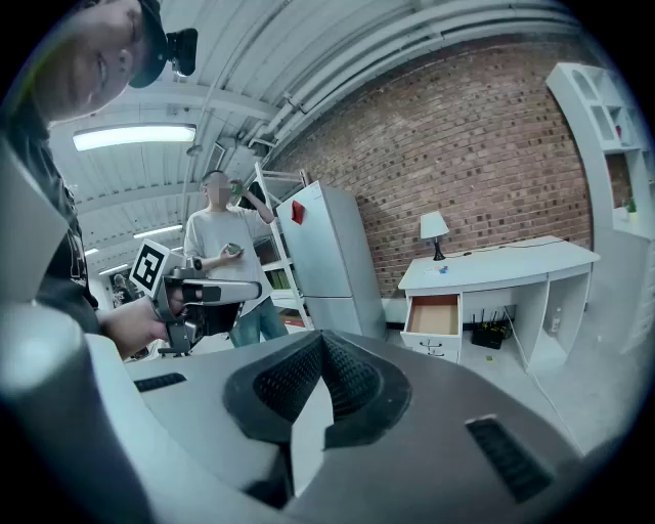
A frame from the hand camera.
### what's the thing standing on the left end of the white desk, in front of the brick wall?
it's a small table lamp with a light shade and a dark base.

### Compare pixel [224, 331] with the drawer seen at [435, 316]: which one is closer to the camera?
Pixel [224, 331].

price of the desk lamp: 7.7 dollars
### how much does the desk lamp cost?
the desk lamp costs 7.7 dollars.

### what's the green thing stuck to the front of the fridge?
the thing on the front of the fridge is actually red, not green.

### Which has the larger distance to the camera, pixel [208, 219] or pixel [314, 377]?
Pixel [208, 219].

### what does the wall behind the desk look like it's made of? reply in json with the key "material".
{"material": "brick"}

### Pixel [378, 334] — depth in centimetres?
135.6 centimetres.

